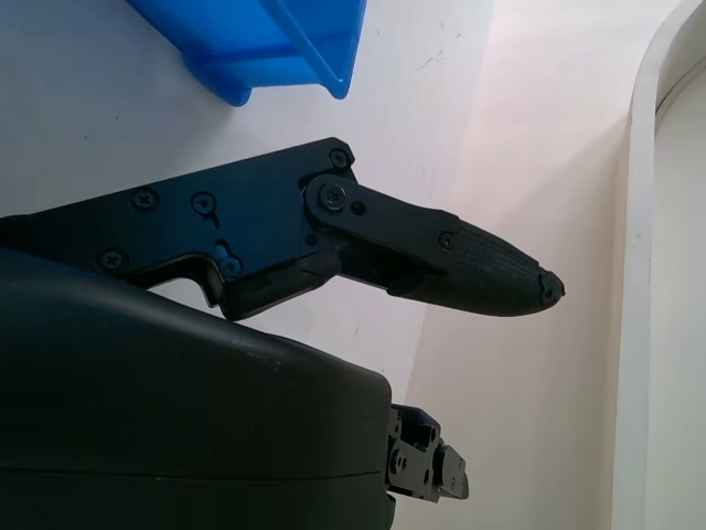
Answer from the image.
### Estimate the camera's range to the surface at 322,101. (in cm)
The surface at 322,101 sits about 32.3 cm away.

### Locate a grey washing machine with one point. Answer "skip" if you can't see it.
skip

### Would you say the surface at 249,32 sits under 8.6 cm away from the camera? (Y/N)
N

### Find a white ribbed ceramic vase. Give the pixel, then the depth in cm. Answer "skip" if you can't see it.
skip

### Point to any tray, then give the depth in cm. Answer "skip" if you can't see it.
287,43, 18.9 cm

